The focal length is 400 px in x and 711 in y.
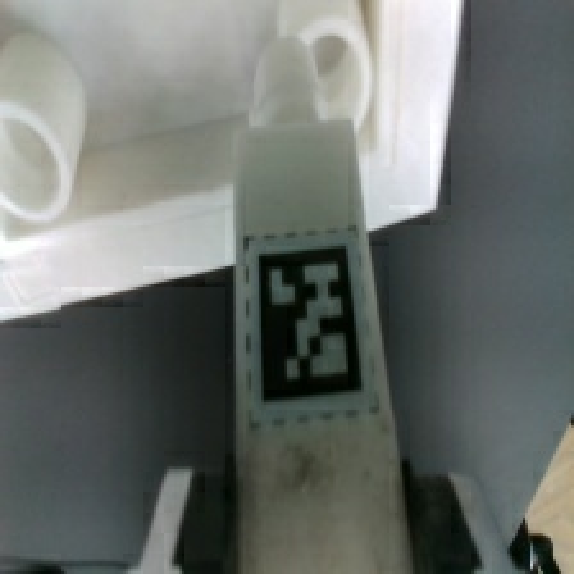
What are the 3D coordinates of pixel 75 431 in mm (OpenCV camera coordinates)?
(-151, 59, 284)

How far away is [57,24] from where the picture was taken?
157 mm

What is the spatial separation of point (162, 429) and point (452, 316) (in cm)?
20.5

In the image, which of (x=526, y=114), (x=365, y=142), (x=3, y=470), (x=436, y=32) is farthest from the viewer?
(x=3, y=470)

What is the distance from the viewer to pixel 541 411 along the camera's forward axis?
328 mm

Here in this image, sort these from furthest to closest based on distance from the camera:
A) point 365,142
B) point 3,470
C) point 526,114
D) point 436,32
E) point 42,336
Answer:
point 3,470, point 42,336, point 526,114, point 365,142, point 436,32

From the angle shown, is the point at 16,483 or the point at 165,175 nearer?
the point at 165,175

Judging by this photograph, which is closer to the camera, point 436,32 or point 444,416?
point 436,32

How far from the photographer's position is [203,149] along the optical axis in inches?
6.86

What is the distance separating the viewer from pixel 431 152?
16.6cm

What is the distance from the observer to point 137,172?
6.82 inches

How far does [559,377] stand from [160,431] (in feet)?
0.985

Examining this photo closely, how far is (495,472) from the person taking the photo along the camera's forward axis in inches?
14.65

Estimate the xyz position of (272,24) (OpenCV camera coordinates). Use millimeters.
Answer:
(-7, -59, 165)

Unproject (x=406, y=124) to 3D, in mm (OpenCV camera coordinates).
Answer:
(45, -35, 159)

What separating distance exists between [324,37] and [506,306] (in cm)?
17.7

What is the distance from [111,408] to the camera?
0.905ft

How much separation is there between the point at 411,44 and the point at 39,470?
0.307m

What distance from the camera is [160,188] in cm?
16.9

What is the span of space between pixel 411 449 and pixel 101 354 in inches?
9.43

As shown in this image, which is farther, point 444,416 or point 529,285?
point 444,416

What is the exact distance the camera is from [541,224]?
233 millimetres

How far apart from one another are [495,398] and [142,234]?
26.9 cm
